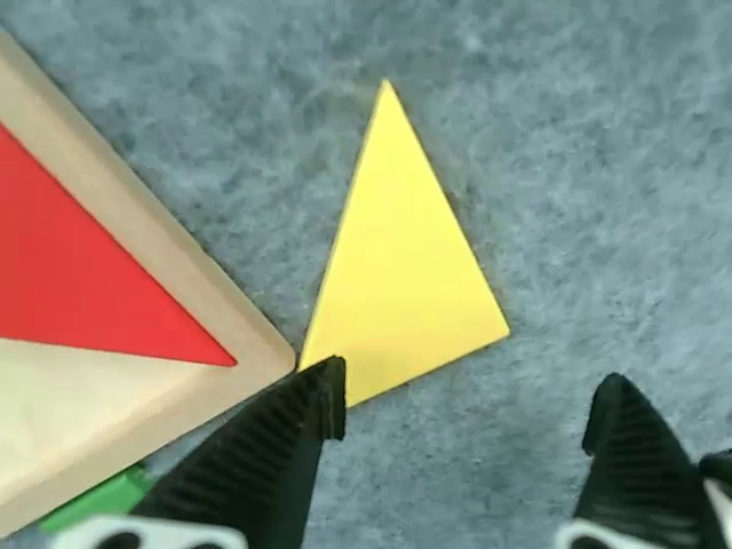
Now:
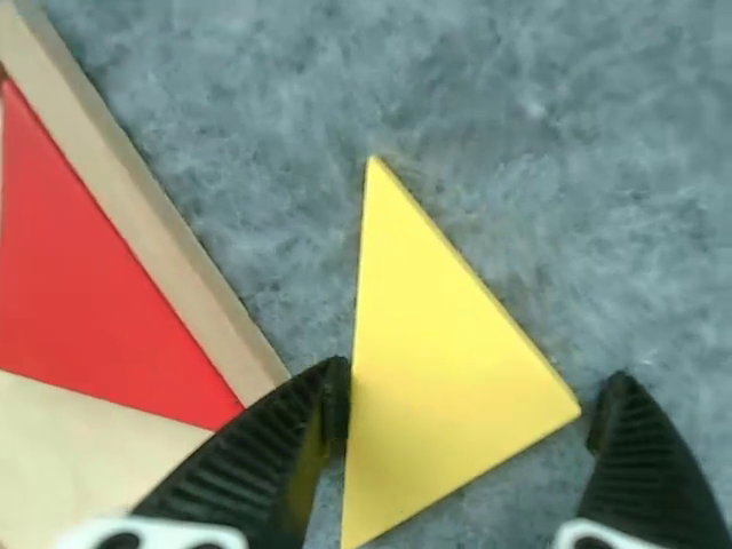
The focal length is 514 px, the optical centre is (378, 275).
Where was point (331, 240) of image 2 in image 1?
[280, 170]
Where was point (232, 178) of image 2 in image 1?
[168, 110]
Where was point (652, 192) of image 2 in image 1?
[566, 115]
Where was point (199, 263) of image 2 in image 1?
[145, 201]
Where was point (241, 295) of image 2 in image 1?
[191, 229]
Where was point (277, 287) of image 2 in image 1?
[226, 220]
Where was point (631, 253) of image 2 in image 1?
[548, 167]
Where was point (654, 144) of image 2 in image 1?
[569, 72]
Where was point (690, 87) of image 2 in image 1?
[600, 19]
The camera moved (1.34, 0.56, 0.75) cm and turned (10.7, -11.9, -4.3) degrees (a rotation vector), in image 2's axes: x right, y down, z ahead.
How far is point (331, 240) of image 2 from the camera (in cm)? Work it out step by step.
In image 1: (280, 170)
Lens distortion: small
With the camera's turn undone = (280, 170) rotated by (-10.7, 11.9, 4.3) degrees = (393, 266)
Parallax in x = 393 - 331 = 62 px
Pixels from centre = 393 - 378 = 15 px
Depth = (focal length * move right - pixels from centre * move ahead) / parallax = (514 * 1.34 - 15 * 0.75) / 62 = (688.76 - 11.25) / 62 = 677.51 / 62 = 10.9 cm
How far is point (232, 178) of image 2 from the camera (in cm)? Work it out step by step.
In image 1: (168, 110)
Lens distortion: small
With the camera's turn undone = (168, 110) rotated by (-10.7, 11.9, 4.3) degrees = (298, 208)
Parallax in x = 298 - 232 = 66 px
Pixels from centre = 298 - 378 = -80 px
Depth = (focal length * move right - pixels from centre * move ahead) / parallax = (514 * 1.34 - (-80) * 0.75) / 66 = (688.76 - (-60)) / 66 = 748.76 / 66 = 11.3 cm
